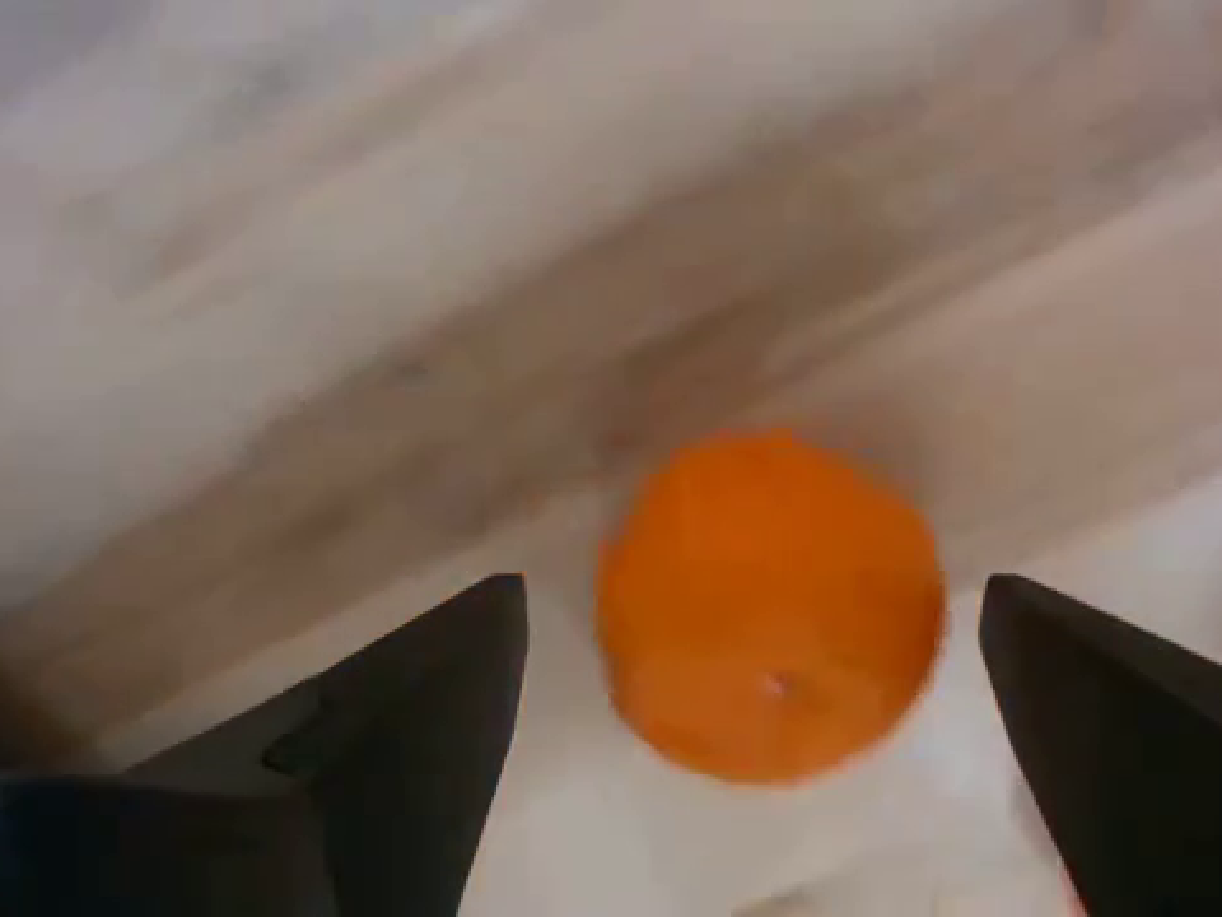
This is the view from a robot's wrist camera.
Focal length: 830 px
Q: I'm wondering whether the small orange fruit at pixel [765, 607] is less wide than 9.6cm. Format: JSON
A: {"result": true}
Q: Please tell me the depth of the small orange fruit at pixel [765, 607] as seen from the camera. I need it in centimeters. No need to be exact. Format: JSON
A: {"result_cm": 9}
